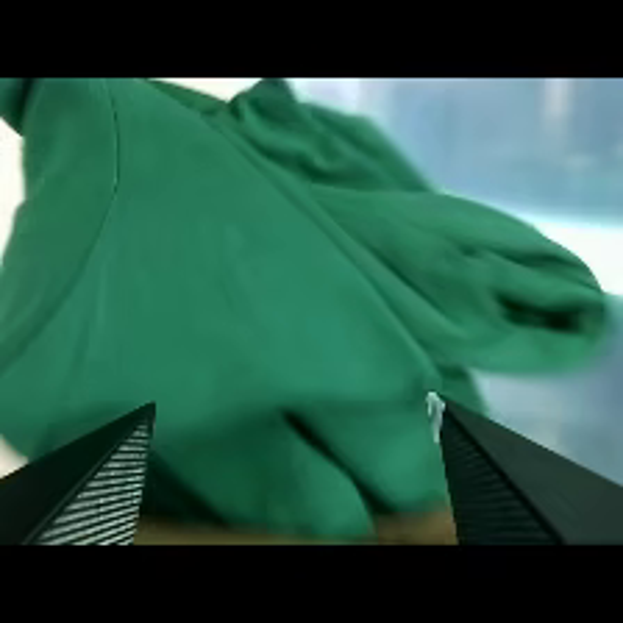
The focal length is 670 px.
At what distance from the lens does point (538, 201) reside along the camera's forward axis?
1.043 ft

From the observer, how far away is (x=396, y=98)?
31.6 centimetres

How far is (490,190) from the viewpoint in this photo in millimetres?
318

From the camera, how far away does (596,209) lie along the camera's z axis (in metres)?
0.318

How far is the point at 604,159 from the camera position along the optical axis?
1.047 feet

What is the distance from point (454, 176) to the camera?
31.8cm
